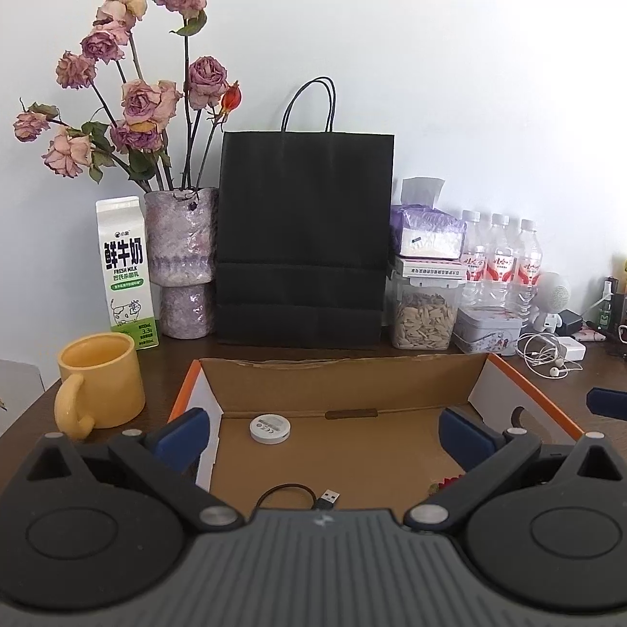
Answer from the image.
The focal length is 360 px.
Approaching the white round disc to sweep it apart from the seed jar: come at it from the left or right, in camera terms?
right
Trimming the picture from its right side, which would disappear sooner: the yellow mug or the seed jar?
the seed jar
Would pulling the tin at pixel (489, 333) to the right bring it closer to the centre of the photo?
no
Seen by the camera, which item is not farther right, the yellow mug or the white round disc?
the yellow mug
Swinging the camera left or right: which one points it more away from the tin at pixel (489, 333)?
left
